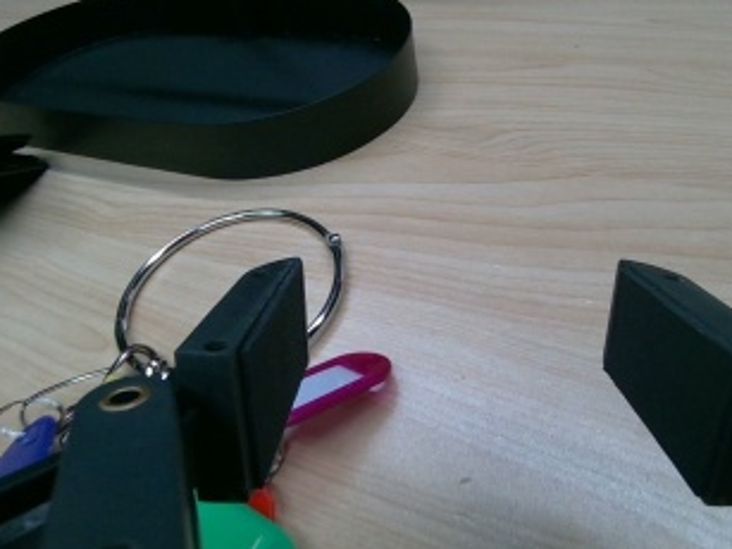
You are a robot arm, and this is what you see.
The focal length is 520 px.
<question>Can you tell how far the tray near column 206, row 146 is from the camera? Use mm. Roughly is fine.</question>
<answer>240 millimeters</answer>
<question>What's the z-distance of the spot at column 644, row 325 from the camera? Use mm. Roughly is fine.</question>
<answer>81 millimeters</answer>
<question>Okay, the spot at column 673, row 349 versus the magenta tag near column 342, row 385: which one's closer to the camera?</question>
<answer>the spot at column 673, row 349</answer>
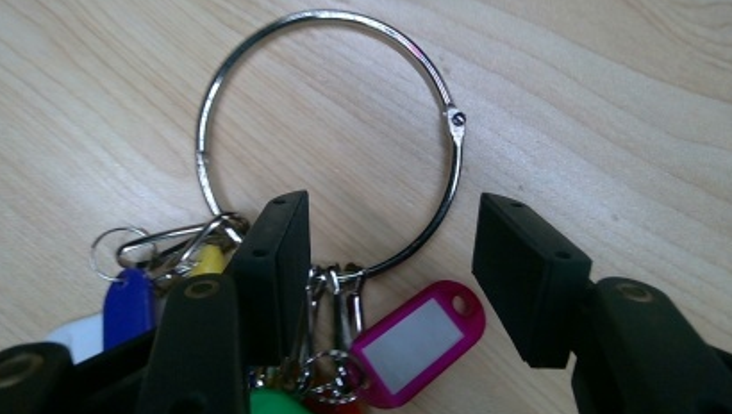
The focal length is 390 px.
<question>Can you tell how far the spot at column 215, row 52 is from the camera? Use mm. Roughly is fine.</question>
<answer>128 millimeters</answer>
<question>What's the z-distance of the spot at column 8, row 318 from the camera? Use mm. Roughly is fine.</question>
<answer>123 millimeters</answer>
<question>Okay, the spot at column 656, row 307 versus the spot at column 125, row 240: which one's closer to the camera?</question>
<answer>the spot at column 656, row 307</answer>
